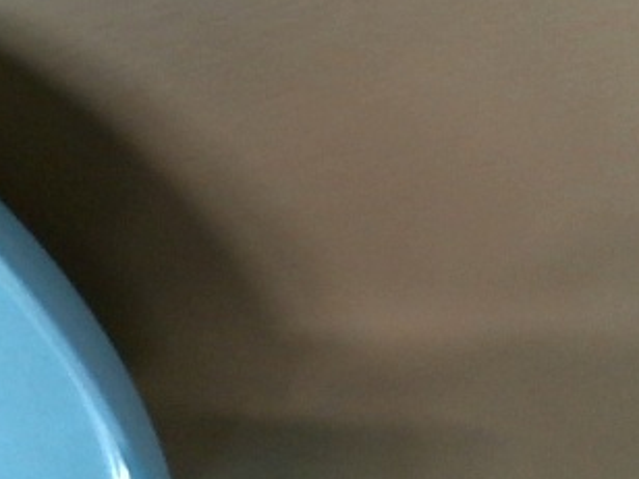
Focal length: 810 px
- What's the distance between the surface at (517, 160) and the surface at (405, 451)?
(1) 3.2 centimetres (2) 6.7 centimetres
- (2) 6.7 centimetres
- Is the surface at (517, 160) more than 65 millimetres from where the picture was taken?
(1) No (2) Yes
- (2) Yes
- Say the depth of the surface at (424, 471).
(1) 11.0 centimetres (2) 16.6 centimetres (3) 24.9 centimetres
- (2) 16.6 centimetres
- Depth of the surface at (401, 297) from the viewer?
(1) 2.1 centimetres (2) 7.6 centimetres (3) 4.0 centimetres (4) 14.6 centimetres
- (4) 14.6 centimetres
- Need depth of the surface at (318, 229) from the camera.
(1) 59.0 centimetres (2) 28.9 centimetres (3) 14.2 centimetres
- (3) 14.2 centimetres
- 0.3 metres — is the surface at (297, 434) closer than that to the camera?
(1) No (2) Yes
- (2) Yes
